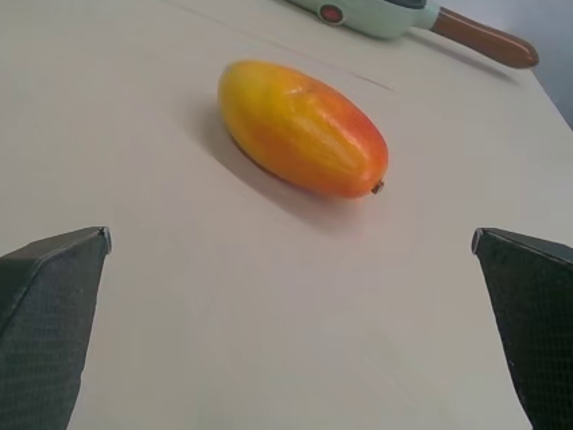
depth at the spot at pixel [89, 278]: 3.6in
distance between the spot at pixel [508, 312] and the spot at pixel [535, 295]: 0.4in
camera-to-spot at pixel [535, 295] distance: 3.2in
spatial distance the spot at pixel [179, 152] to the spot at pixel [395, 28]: 13.6in
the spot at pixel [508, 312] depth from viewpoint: 3.6in
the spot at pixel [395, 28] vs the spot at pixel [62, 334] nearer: the spot at pixel [62, 334]
